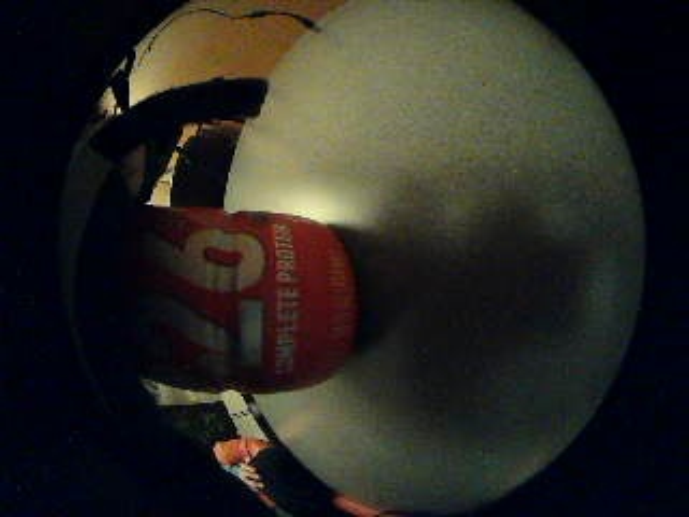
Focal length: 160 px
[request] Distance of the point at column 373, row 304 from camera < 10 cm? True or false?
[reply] True
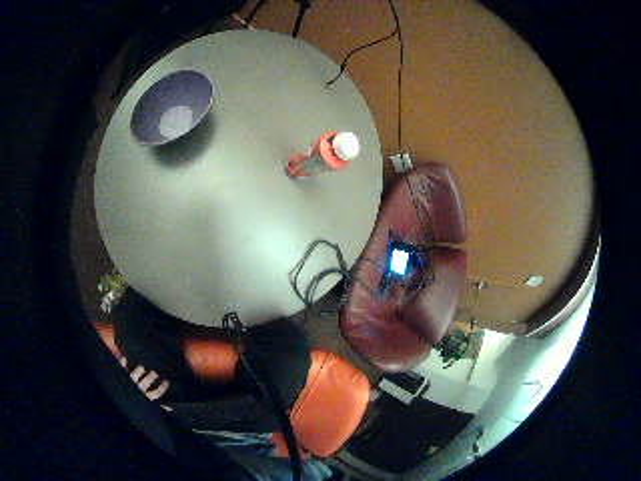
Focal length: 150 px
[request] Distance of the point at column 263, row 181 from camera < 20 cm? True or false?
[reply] False
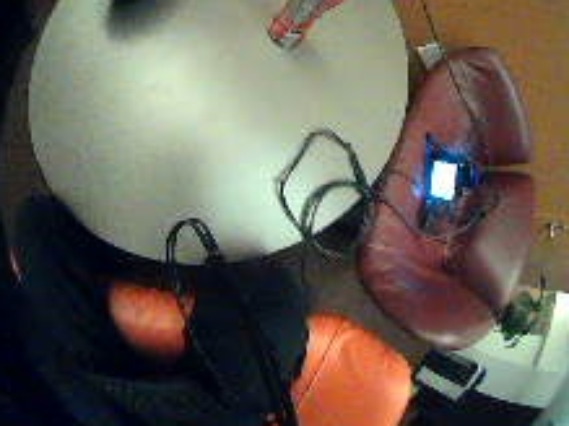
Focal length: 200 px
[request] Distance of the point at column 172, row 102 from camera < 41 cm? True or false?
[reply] True
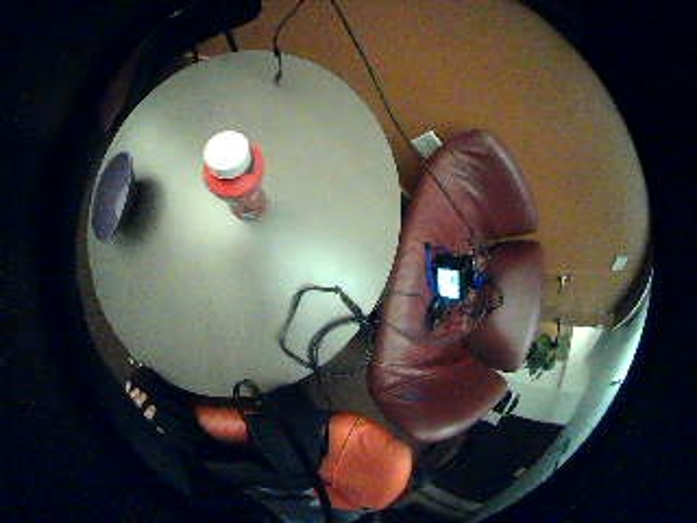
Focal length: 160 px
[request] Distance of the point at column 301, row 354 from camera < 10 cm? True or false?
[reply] False
